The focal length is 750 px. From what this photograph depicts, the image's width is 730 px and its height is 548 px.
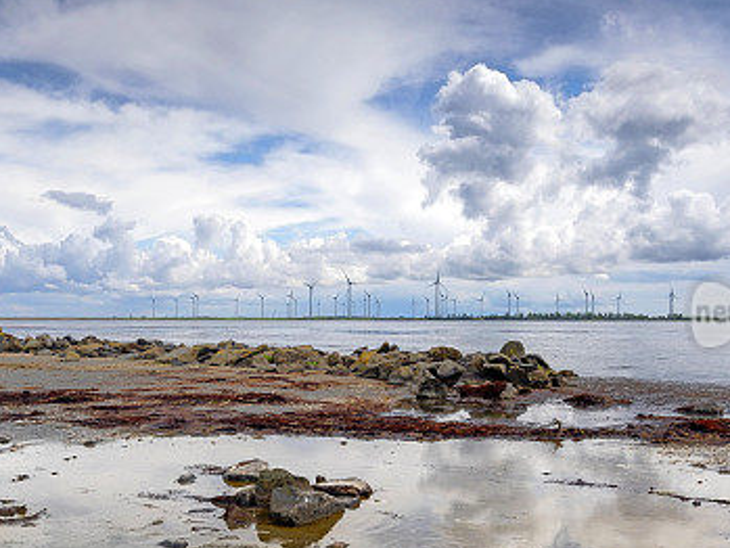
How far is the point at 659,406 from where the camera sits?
2523cm

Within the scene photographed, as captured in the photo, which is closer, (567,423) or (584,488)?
(584,488)

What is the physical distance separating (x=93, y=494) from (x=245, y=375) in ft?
83.6

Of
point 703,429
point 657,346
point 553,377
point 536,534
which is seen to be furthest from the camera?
point 657,346

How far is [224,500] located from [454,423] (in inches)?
411

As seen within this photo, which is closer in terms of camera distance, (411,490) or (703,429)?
(411,490)

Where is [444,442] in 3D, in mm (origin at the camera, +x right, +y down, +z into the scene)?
(1755, 3880, 16858)

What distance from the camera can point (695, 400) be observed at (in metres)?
27.2

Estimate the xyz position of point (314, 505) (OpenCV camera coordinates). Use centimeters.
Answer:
(-70, 316, 989)

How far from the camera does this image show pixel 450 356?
37.9 metres

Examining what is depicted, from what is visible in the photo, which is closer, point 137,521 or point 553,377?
point 137,521

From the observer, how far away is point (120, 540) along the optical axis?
8.60m

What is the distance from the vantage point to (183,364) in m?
42.8

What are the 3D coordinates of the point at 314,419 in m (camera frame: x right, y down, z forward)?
(-1.41, 4.05, 20.17)

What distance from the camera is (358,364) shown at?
39176 millimetres

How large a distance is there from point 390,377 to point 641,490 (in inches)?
846

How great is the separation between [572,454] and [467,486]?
4.18 m

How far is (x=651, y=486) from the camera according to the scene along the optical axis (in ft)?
41.3

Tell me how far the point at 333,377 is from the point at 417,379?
5.40m

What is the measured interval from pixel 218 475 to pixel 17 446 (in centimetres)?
507

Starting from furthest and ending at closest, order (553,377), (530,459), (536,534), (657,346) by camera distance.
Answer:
(657,346) → (553,377) → (530,459) → (536,534)

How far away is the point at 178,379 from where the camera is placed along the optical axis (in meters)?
32.9

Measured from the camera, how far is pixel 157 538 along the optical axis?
8749mm
